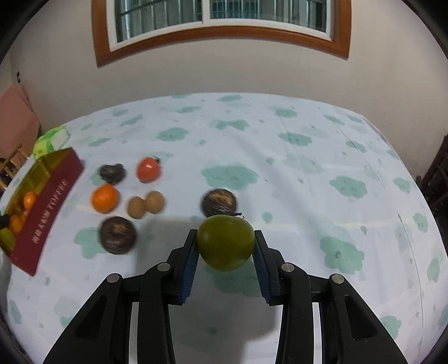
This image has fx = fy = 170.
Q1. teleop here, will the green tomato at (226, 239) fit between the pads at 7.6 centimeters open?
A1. Yep.

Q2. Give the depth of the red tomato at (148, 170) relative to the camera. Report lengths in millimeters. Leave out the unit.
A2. 204

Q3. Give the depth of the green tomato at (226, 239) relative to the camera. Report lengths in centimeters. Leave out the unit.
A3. 9.7

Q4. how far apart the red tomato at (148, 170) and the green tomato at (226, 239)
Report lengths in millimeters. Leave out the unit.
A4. 154

